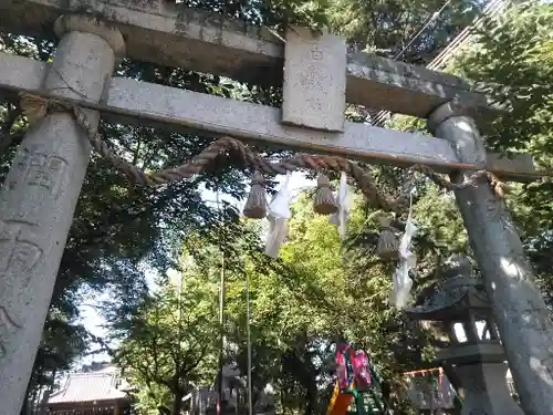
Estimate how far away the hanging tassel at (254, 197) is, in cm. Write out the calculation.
Endpoints: (260, 172), (248, 218)
Actual size ≈ 38.4 cm
Size in pixels = √((260 − 248)² + (218 − 172)²) = 48 px
Focal length ≈ 450 px
Distance = focal length × actual size ÷ size in pixels = 450 × 38.4 ÷ 48 = 360.0 cm
